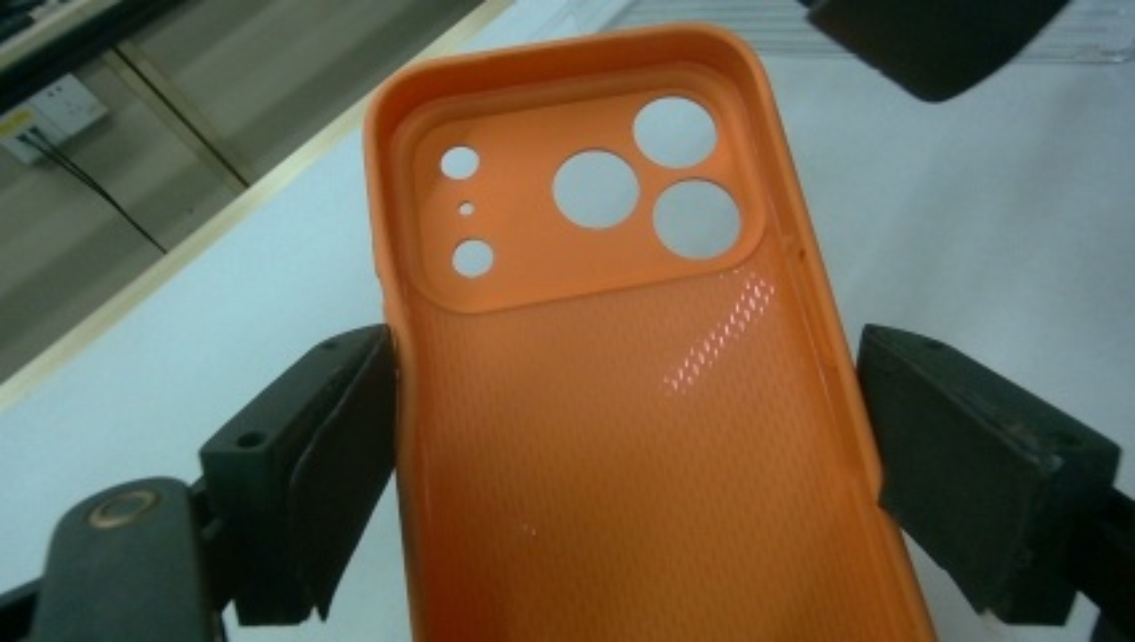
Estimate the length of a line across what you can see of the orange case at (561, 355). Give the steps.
Real size ~ 6.7 cm
Opposite edges: (403, 371), (840, 328)
Size in pixels = sqrt((840 - 403)**2 + (371 - 328)**2) = 439 px
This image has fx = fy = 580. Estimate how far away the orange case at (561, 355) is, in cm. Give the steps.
Distance from the camera = focal length * real size / size in pixels = 580 * 6.7 / 439 = 8.9 cm
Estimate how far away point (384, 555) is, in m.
0.177
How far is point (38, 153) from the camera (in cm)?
107.2
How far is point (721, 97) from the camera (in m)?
0.105
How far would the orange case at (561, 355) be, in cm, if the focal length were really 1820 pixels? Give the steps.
Distance from the camera = focal length * real size / size in pixels = 1820 * 6.7 / 439 = 27.8 cm
